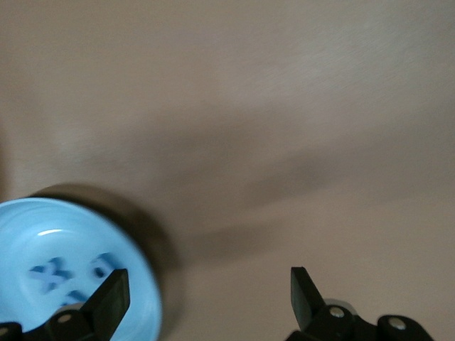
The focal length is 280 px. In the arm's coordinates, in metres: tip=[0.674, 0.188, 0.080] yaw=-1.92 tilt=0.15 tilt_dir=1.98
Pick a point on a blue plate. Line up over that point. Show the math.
Blue plate: at (60, 248)
Going straight down, the gripper lands at: (226, 218)
Gap right in the image ≈ -0.159 m
Gap up in the image ≈ -0.031 m
Image right, in the arm's axes = (cos(yaw), sin(yaw)) = (cos(-1.92), sin(-1.92)) = (-0.342, -0.940)
Image up, in the arm's axes = (-sin(yaw), cos(yaw)) = (0.940, -0.342)
Move = gap right · image right + gap up · image up = -0.159 · (-0.342, -0.940) + (-0.031) · (0.940, -0.342) = (0.025, 0.160) m
New position = tip + move = (0.674, 0.188) + (0.025, 0.160) = (0.699, 0.348) m
Distance to move = √(0.025² + 0.160²) = 0.162 m
Already lined up (within 0.02 m)? 0.162 ≥ 0.02, so no
